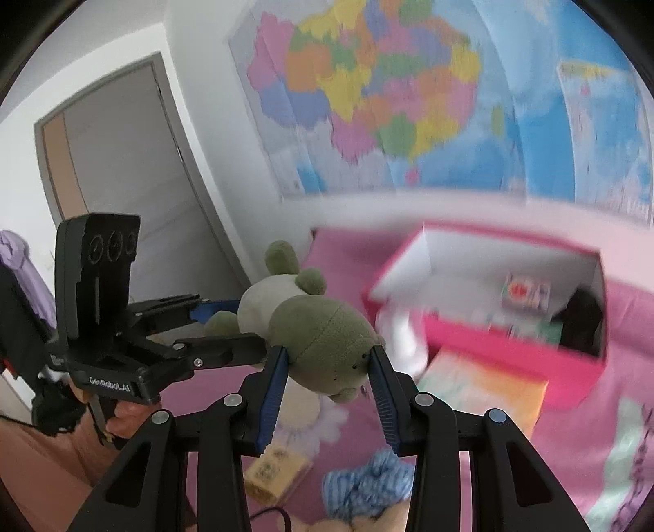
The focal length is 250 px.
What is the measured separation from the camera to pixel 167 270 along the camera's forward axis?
1.202 m

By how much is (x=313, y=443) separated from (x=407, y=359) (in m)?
0.145

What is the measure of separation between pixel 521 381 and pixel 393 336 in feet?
0.440

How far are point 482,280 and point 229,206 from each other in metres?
1.284

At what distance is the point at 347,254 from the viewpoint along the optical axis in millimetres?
582

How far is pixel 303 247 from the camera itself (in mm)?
863

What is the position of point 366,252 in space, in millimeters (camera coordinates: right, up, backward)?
(83, 79, -546)

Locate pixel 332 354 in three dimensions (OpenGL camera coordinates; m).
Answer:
(0.002, -0.030, -0.111)

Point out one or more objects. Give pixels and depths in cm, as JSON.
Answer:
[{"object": "grey door", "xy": [135, 196], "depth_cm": 99.2}, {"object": "colourful map", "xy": [380, 106], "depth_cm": 34.1}]

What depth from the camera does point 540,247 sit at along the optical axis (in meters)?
0.241

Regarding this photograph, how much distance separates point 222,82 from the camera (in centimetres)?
62.4

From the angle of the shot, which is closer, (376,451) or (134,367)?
(134,367)

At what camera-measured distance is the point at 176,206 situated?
115.9cm

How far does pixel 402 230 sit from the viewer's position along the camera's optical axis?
1.590 feet

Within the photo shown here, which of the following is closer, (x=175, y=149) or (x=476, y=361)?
(x=476, y=361)

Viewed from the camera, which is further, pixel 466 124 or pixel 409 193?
pixel 409 193

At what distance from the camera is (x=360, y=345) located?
0.372 ft

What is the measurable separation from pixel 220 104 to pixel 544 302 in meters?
1.125
